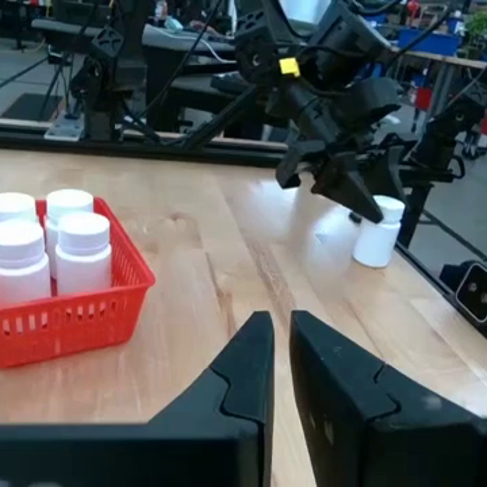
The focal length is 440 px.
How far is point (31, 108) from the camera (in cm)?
317.7
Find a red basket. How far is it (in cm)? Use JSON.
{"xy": [39, 330], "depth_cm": 27.2}
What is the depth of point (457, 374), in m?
0.352
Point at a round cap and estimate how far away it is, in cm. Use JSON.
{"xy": [85, 227], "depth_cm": 30.8}
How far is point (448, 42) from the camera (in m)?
3.671
